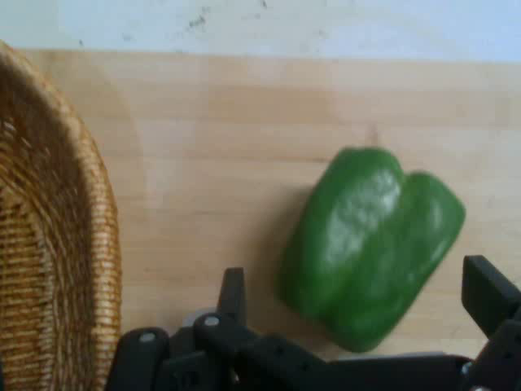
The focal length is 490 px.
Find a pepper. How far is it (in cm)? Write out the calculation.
Pixel: (370, 245)
Endpoints: (314, 319), (412, 172)
Apparent span = √((412 − 314)² + (319 − 172)²) = 177 px
True span ≈ 8.3 cm
Depth = focal length × true span / apparent span = 490 × 8.3 / 177 = 23.0 cm
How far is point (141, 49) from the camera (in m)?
0.31
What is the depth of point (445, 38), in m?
0.32
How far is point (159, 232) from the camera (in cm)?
26.7
